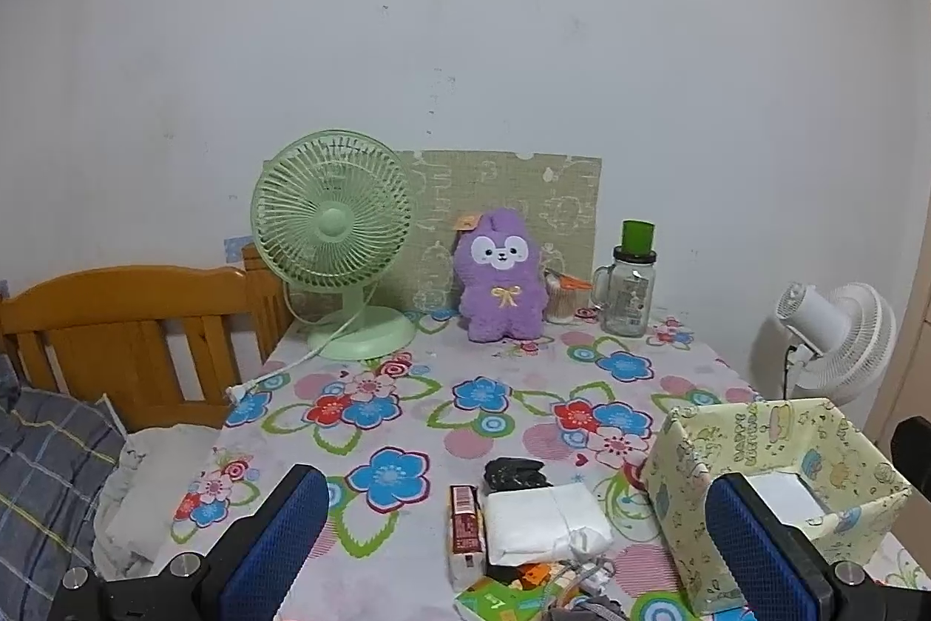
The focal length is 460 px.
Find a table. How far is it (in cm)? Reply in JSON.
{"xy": [435, 383], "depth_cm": 58.5}
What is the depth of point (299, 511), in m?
0.090
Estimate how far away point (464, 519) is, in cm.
31.4
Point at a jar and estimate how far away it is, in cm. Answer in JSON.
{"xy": [629, 288], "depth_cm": 71.5}
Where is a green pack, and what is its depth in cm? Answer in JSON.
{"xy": [502, 605], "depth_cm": 26.6}
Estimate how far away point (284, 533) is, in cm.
8.2
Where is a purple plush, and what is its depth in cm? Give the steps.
Location: (499, 280)
Endpoints: (459, 281), (540, 271)
Size in pixels = sqrt((540 - 459)^2 + (281 - 271)^2) = 82 px
Physical size ≈ 12.8 cm
Depth = focal length * physical size / size in pixels = 460 * 12.8 / 82 = 71.8 cm
